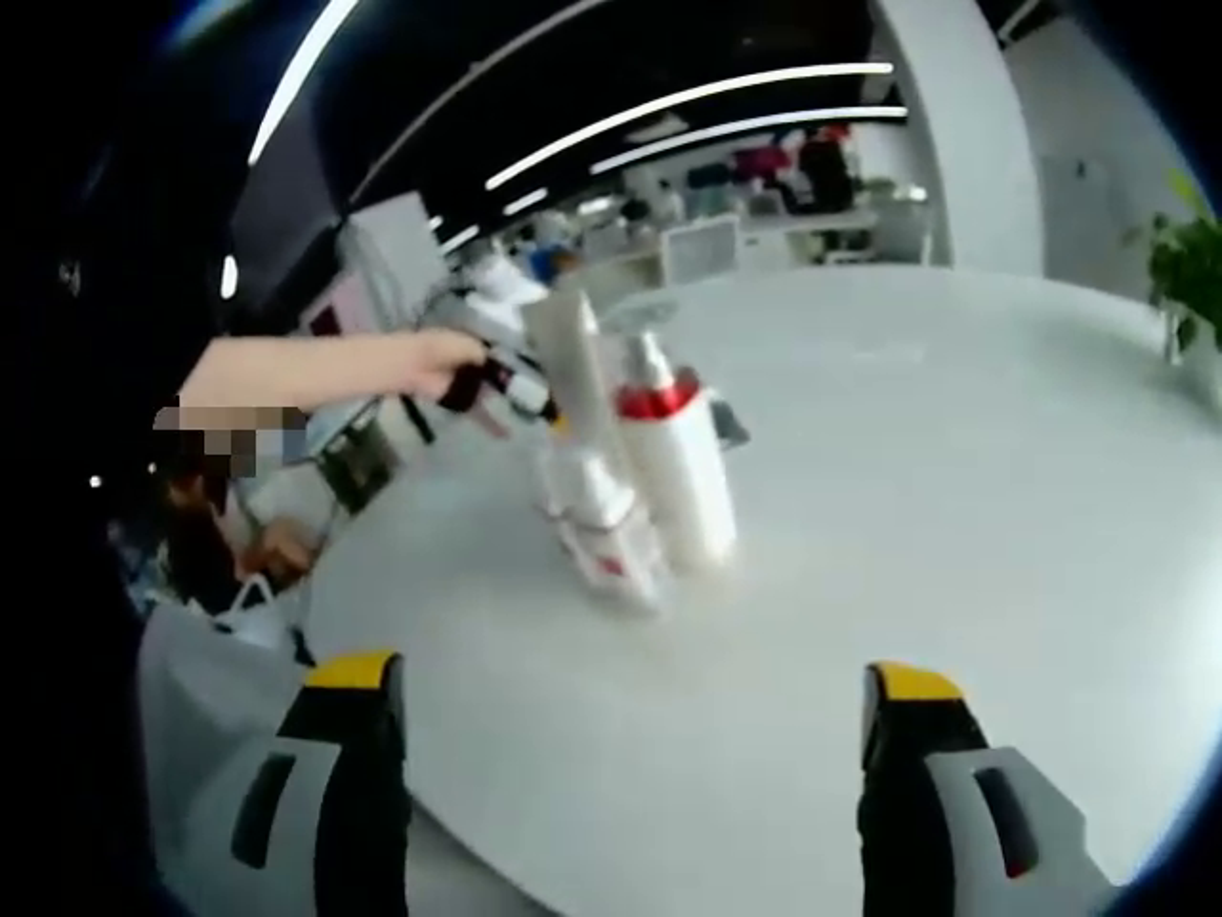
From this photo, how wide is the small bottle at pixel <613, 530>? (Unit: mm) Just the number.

43

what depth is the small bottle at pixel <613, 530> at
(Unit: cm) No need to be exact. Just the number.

20

